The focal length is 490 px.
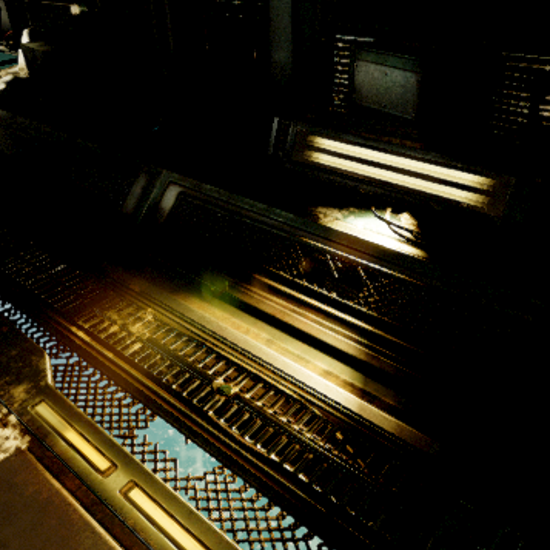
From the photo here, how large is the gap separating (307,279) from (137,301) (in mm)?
3316

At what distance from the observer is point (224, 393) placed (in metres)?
2.61

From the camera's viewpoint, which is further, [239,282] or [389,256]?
[239,282]

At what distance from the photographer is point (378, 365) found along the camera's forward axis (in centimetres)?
277

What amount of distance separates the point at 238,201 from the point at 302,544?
3035mm

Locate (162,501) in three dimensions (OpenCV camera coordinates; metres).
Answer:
(-0.47, 0.96, 2.10)

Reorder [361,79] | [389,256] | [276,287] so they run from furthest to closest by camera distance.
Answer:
[361,79] → [276,287] → [389,256]

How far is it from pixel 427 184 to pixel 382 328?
111 cm

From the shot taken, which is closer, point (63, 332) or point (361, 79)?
point (63, 332)

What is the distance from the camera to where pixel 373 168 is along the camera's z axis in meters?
3.55

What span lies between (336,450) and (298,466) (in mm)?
198

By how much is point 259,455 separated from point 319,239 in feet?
4.82

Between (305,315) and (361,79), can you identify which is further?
(361,79)

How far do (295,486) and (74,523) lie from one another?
0.93m

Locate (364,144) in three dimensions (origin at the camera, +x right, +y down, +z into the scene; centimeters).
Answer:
(67, -97, 363)

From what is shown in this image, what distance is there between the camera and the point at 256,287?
132 inches

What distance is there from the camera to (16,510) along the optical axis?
213 centimetres

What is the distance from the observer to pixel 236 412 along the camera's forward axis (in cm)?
254

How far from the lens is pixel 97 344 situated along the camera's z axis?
294cm

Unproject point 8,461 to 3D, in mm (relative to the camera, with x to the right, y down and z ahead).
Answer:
(-1236, 870, 2336)

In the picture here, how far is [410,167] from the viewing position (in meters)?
3.37

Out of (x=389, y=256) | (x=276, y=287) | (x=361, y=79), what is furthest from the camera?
(x=361, y=79)

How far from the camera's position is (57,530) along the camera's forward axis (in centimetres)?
205
